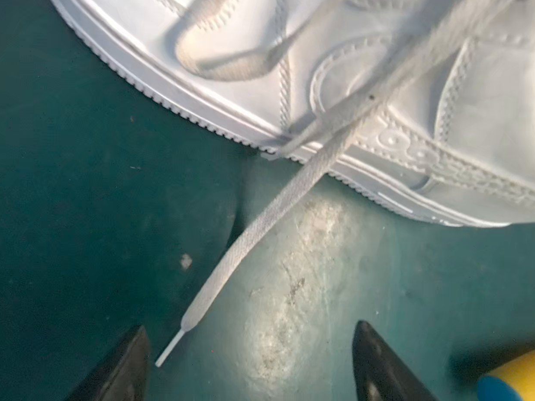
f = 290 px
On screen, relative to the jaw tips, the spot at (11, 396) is lower.
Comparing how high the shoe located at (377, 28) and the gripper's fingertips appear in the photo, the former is higher.
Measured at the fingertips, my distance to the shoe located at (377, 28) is 10.1 cm.
